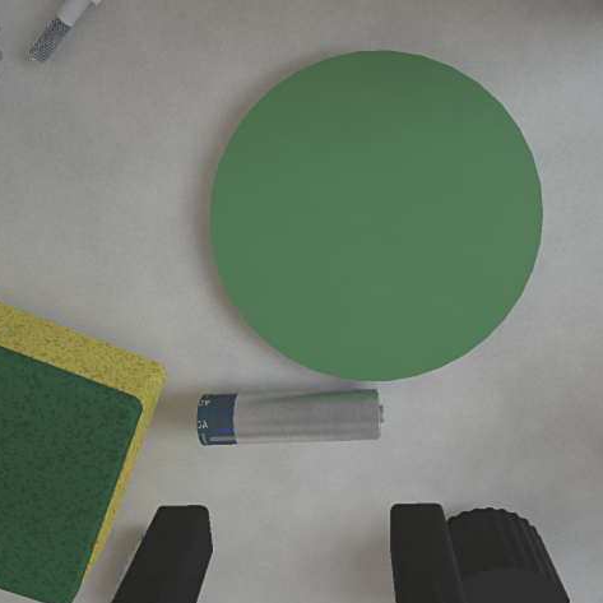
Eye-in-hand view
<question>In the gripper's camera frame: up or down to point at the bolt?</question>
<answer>Up.</answer>
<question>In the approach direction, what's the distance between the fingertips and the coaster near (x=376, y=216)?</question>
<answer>0.053 m.</answer>
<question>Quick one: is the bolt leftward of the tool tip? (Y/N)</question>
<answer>Y.</answer>
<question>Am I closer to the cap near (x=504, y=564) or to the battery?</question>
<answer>The battery.</answer>
